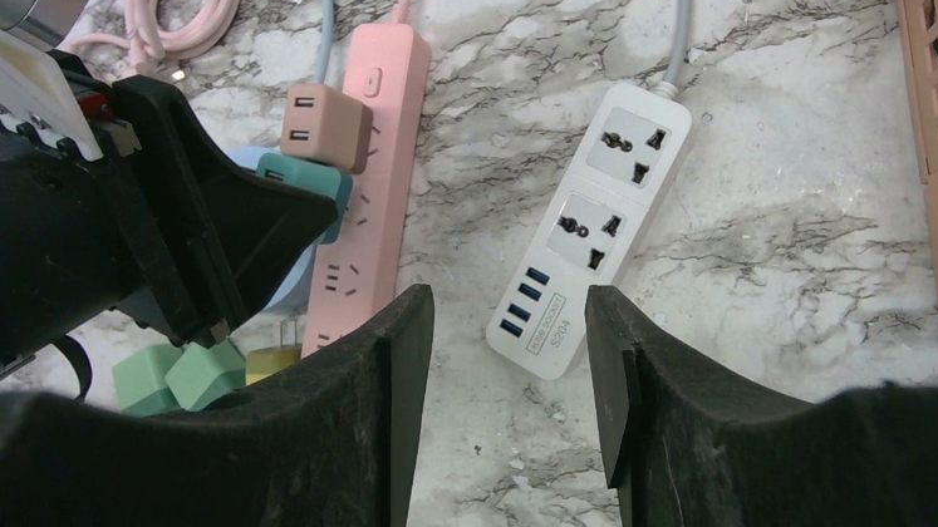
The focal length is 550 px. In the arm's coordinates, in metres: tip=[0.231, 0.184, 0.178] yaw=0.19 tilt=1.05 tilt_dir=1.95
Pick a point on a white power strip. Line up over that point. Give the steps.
White power strip: pixel (590, 232)
Going straight down, the gripper lands at: (612, 300)
Error right in the image ≈ -0.005 m
Error up in the image ≈ 0.034 m
Image right, in the arm's axes = (cos(yaw), sin(yaw)) = (cos(0.19), sin(0.19)) = (0.982, 0.189)
Image up, in the arm's axes = (-sin(yaw), cos(yaw)) = (-0.189, 0.982)
Move = error right × image right + error up × image up = -0.005 × (0.982, 0.189) + 0.034 × (-0.189, 0.982) = (-0.011, 0.032) m
Target = tip + move = (0.231, 0.184) + (-0.011, 0.032) = (0.220, 0.216) m
Distance to move = √((-0.011)² + 0.032²) = 0.034 m
Already lined up (within 0.02 m)? 0.034 ≥ 0.02, so no
